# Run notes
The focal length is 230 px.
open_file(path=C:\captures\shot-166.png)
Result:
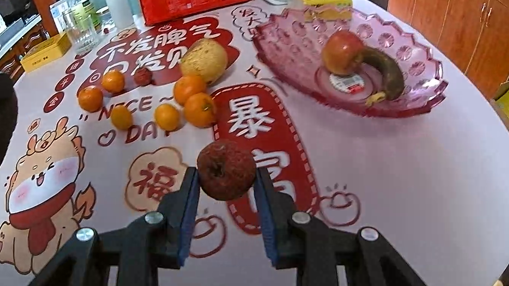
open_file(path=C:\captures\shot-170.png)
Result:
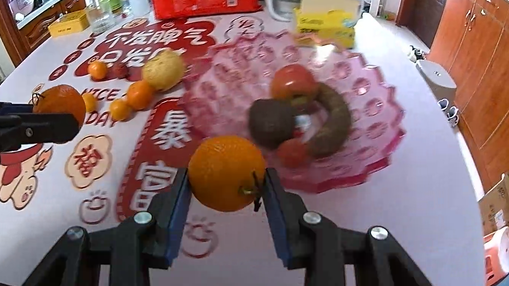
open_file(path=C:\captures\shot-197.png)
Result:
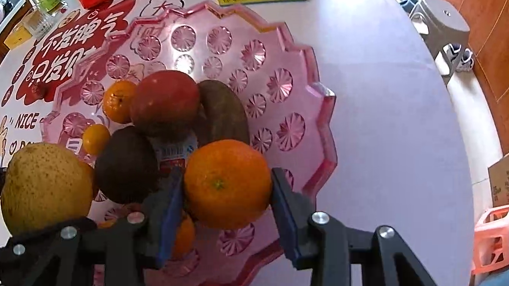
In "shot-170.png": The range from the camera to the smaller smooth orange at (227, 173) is 10 centimeters.
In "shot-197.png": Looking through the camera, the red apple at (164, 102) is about 18 centimeters away.
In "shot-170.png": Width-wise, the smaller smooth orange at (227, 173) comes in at 3 centimeters.
